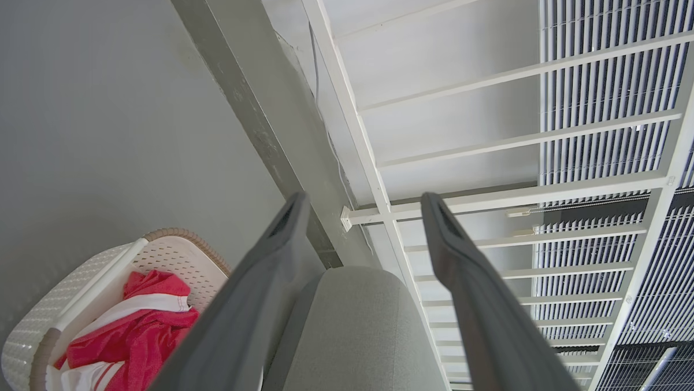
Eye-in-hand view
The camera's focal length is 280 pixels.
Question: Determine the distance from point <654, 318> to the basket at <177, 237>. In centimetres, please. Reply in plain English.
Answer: roughly 184.5 centimeters

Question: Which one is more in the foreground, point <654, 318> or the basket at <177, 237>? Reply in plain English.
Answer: Pretty sure it's the basket at <177, 237>.

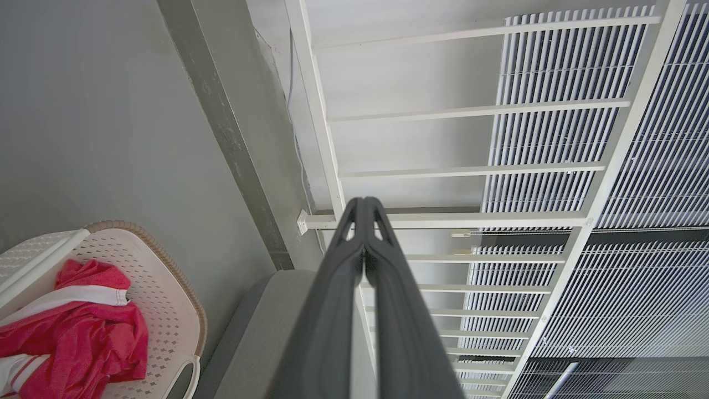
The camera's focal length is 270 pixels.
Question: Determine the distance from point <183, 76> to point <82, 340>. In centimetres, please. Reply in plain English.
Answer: roughly 52.1 centimeters

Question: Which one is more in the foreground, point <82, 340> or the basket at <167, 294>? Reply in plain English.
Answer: Pretty sure it's point <82, 340>.

